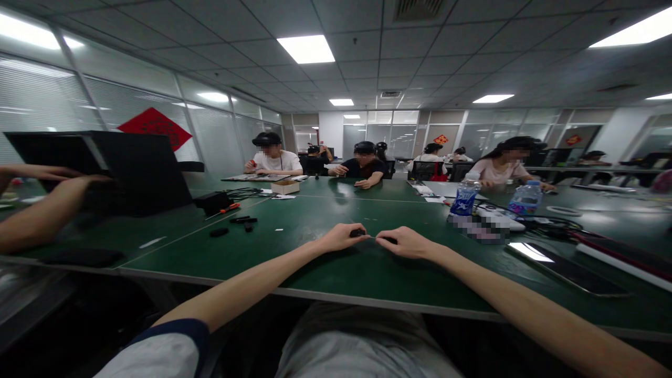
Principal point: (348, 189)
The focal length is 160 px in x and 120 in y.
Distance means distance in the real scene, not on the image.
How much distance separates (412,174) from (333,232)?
2686mm

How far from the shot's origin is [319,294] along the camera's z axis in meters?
0.29

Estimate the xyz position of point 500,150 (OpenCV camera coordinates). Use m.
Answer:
(1.198, -0.411, 1.284)

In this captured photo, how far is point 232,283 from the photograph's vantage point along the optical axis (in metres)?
0.25

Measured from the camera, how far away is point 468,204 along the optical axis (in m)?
0.60

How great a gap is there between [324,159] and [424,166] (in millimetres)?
1702

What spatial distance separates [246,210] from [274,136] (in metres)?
1.09

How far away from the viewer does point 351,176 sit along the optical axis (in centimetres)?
149.7

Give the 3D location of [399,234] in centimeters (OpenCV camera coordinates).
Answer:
(10.9, 12.7, 34.8)

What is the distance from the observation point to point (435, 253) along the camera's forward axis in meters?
0.32

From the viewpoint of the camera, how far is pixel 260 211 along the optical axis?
65.4cm

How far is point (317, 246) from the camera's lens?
34.5cm

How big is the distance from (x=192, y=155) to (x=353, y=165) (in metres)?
4.06

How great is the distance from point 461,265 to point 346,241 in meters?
0.23

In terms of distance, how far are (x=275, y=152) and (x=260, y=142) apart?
5.81 inches

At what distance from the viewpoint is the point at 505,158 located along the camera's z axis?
1286mm

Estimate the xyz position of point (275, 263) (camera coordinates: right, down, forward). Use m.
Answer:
(-0.132, 0.176, 0.291)

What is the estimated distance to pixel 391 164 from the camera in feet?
8.51
